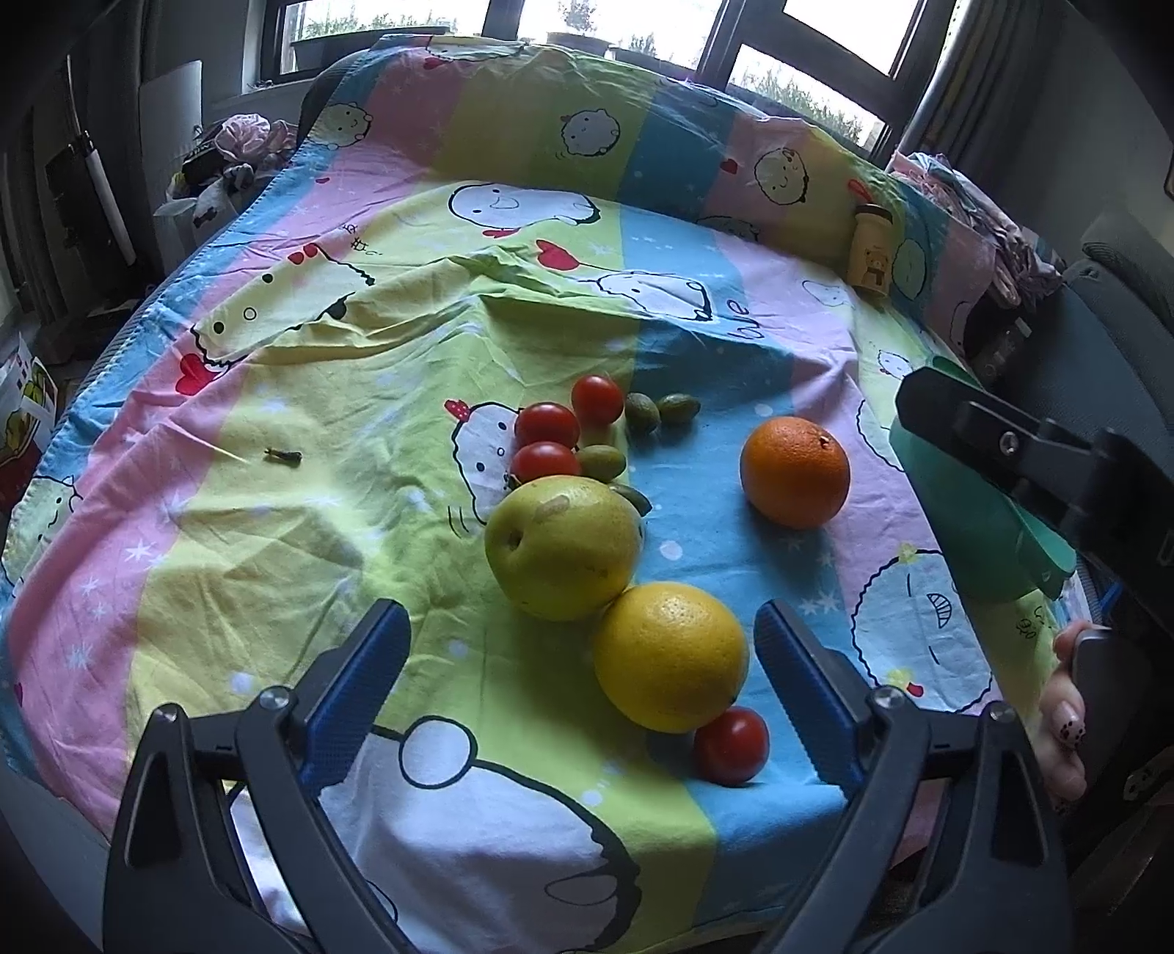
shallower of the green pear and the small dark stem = The green pear.
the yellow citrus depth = 13.0 centimeters.
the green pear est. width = 5.5 centimeters.
